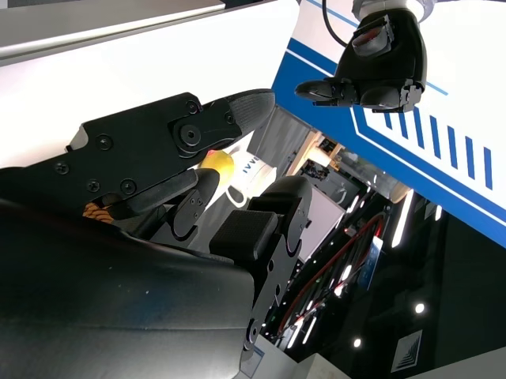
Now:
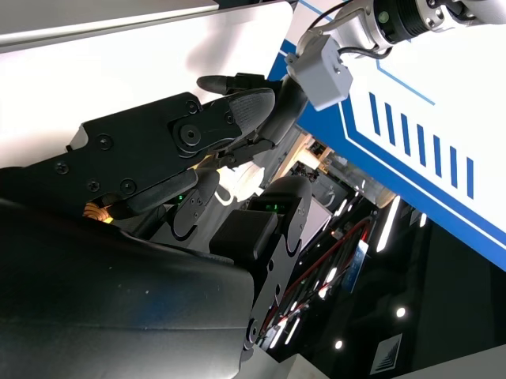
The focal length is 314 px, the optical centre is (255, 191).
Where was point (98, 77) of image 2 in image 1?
[104, 85]
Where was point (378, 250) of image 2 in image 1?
[393, 246]
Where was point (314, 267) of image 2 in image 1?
[328, 265]
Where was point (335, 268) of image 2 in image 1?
[350, 266]
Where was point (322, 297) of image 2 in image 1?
[338, 295]
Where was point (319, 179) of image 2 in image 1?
[329, 176]
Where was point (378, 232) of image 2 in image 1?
[392, 227]
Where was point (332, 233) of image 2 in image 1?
[345, 230]
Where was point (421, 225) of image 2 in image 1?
[436, 218]
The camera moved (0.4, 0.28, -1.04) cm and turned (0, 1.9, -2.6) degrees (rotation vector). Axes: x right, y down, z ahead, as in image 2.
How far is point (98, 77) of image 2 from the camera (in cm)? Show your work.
In image 1: (104, 85)
Lens distortion: small
Corrected for the turn = (104, 85) rotated by (0, -1.9, 2.6) degrees = (96, 76)
Shift in x = 96 - 98 = -2 px, too small to triangulate
Estimated depth ≈ 26.8 cm
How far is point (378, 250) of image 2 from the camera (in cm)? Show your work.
In image 1: (393, 246)
Lens distortion: small
Corrected for the turn = (393, 246) rotated by (0, -1.9, 2.6) degrees = (378, 251)
Shift in y = 251 - 250 = 1 px, too small to triangulate
Estimated depth ≈ 408.7 cm
